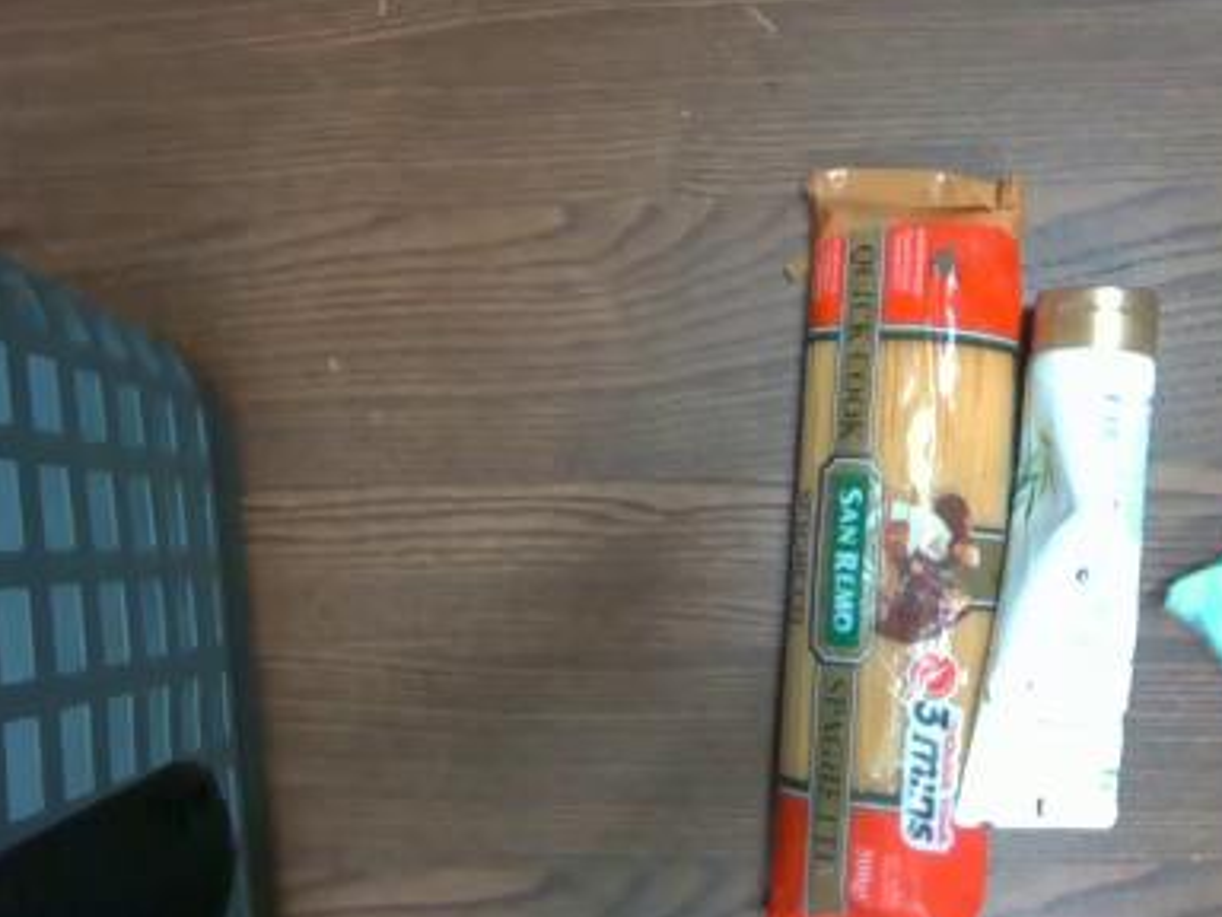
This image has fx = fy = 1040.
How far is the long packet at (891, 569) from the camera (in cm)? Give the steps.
Physical size ≈ 8.0 cm
Opposite edges: (794, 563), (997, 576)
Apparent size = √((997 - 794)² + (576 - 563)²) = 203 px
Distance = focal length × physical size / apparent size = 1040 × 8.0 / 203 = 41.0 cm
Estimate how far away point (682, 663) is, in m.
0.44
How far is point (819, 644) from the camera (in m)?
0.40
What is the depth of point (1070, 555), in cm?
38.7
